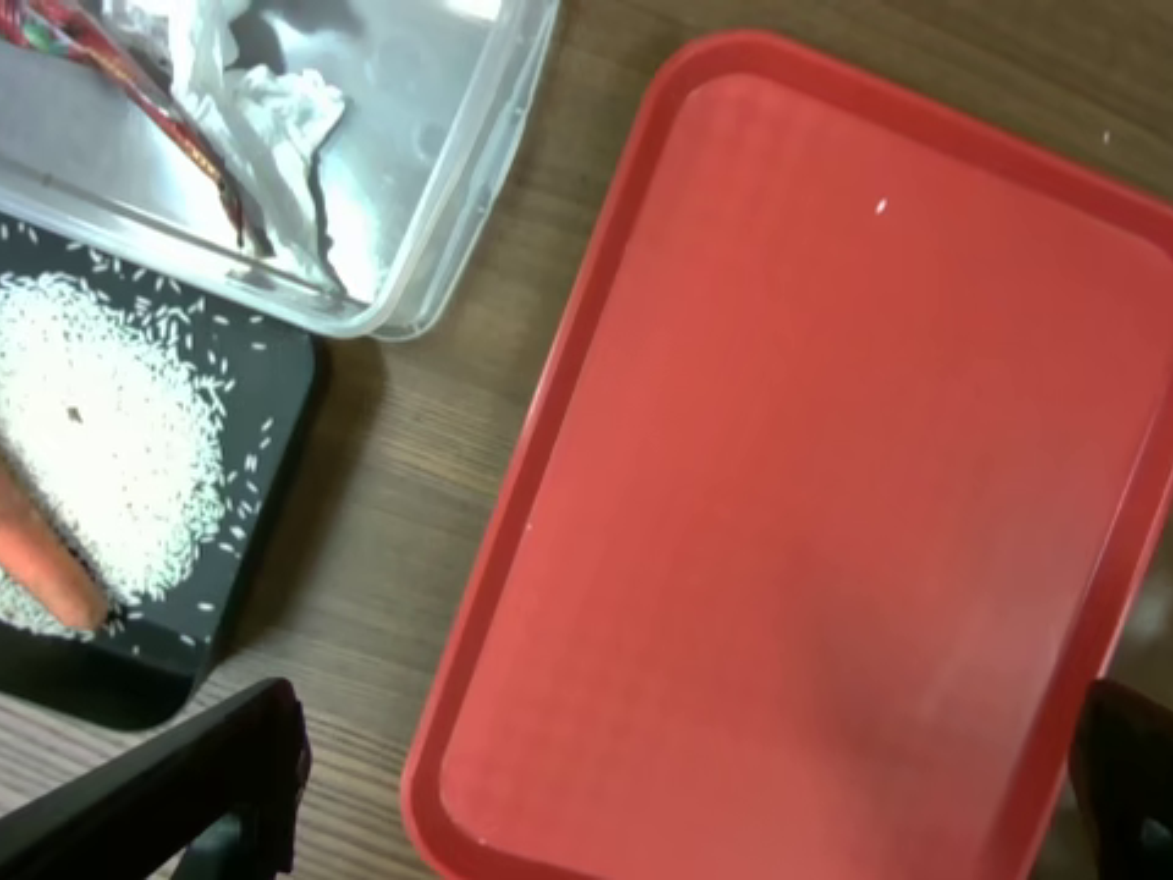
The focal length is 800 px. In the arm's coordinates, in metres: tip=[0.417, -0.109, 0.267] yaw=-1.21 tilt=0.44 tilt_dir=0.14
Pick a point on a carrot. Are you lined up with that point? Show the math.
Carrot: at (1, 499)
Spot straight below the gripper: (633, 496)
Offset right in the image ~ -0.259 m
Offset up in the image ~ 0.001 m
Image right, in the arm's axes = (cos(yaw), sin(yaw)) = (cos(-1.21), sin(-1.21)) = (0.353, -0.936)
Image up, in the arm's axes = (-sin(yaw), cos(yaw)) = (0.936, 0.353)
Move = offset right * image right + offset up * image up = -0.259 * (0.353, -0.936) + 0.001 * (0.936, 0.353) = (-0.090, 0.243) m
New position = tip + move = (0.417, -0.109) + (-0.090, 0.243) = (0.327, 0.134) m
Length of the move = sqrt((-0.090)**2 + 0.243**2) = 0.259 m
Lined up (within 0.02 m)? 0.259 >= 0.02, so no
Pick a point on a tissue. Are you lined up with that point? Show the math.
Tissue: at (279, 111)
Spot straight below the gripper: (633, 496)
Offset right in the image ~ -0.150 m
Offset up in the image ~ 0.163 m
Image right, in the arm's axes = (cos(yaw), sin(yaw)) = (cos(-1.21), sin(-1.21)) = (0.353, -0.936)
Image up, in the arm's axes = (-sin(yaw), cos(yaw)) = (0.936, 0.353)
Move = offset right * image right + offset up * image up = -0.150 * (0.353, -0.936) + 0.163 * (0.936, 0.353) = (0.100, 0.198) m
New position = tip + move = (0.417, -0.109) + (0.100, 0.198) = (0.517, 0.089) m
Length of the move = sqrt(0.100**2 + 0.198**2) = 0.222 m
Lined up (within 0.02 m)? 0.222 >= 0.02, so no
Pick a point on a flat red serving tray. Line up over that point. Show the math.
Flat red serving tray: at (893, 441)
Spot straight below the gripper: (633, 496)
Offset right in the image ~ 0.123 m
Offset up in the image ~ 0.026 m
Image right, in the arm's axes = (cos(yaw), sin(yaw)) = (cos(-1.21), sin(-1.21)) = (0.353, -0.936)
Image up, in the arm's axes = (-sin(yaw), cos(yaw)) = (0.936, 0.353)
Move = offset right * image right + offset up * image up = 0.123 * (0.353, -0.936) + 0.026 * (0.936, 0.353) = (0.068, -0.106) m
New position = tip + move = (0.417, -0.109) + (0.068, -0.106) = (0.485, -0.215) m
Length of the move = sqrt(0.068**2 + (-0.106)**2) = 0.126 m
Lined up to begin with (within 0.02 m)? 0.126 >= 0.02, so no
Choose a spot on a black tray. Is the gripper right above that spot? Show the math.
Black tray: at (255, 529)
Spot straight below the gripper: (633, 496)
Offset right in the image ~ -0.164 m
Offset up in the image ~ -0.014 m
Image right, in the arm's axes = (cos(yaw), sin(yaw)) = (cos(-1.21), sin(-1.21)) = (0.353, -0.936)
Image up, in the arm's axes = (-sin(yaw), cos(yaw)) = (0.936, 0.353)
Move = offset right * image right + offset up * image up = -0.164 * (0.353, -0.936) + (-0.014) * (0.936, 0.353) = (-0.071, 0.149) m
New position = tip + move = (0.417, -0.109) + (-0.071, 0.149) = (0.346, 0.040) m
Length of the move = sqrt((-0.071)**2 + 0.149**2) = 0.165 m
Lined up (within 0.02 m)? 0.165 >= 0.02, so no
